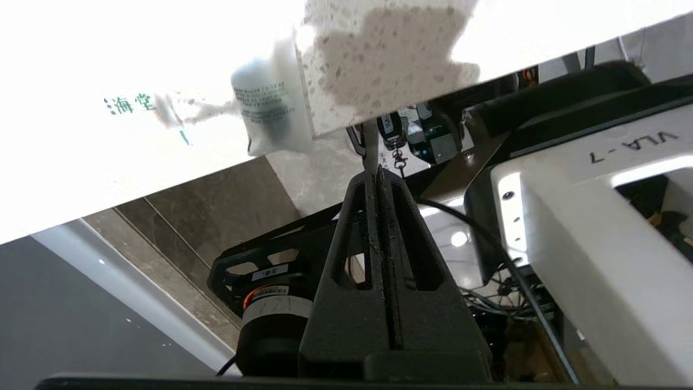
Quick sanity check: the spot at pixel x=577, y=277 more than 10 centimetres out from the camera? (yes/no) yes
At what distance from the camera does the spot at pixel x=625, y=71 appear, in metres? 0.360 metres
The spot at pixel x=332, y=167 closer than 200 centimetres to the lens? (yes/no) yes
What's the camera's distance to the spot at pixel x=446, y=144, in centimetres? 84.3 centimetres
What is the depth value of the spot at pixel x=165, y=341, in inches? 28.1 inches
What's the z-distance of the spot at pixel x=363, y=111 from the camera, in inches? 7.2 inches
